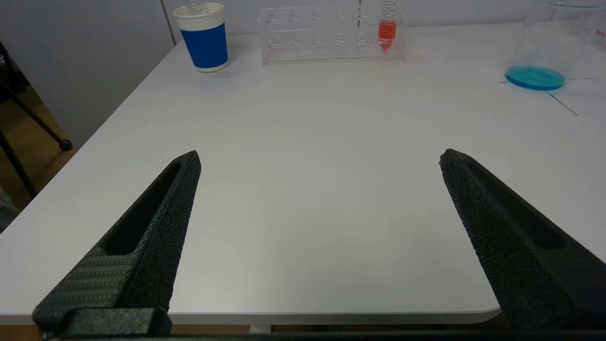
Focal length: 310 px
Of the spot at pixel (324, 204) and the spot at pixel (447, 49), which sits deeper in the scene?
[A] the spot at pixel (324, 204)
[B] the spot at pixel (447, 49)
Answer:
B
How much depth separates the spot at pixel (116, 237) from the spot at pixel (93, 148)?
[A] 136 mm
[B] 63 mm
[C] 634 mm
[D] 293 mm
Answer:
D
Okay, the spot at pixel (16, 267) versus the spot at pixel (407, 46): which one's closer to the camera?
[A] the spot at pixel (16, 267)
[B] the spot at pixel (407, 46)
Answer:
A
